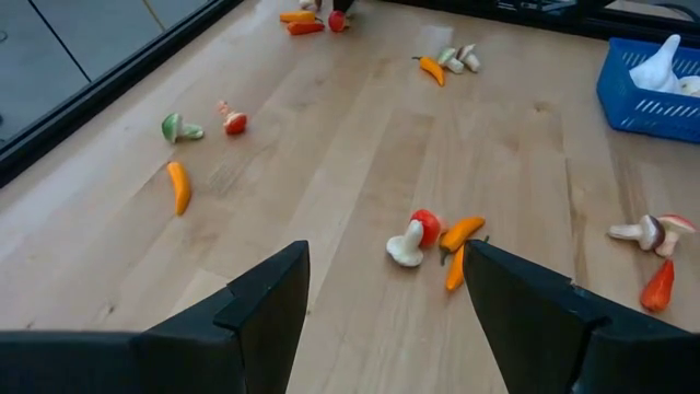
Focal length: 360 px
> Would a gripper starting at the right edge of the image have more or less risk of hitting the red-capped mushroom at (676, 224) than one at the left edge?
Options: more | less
more
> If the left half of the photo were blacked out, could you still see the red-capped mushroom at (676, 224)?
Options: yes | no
yes
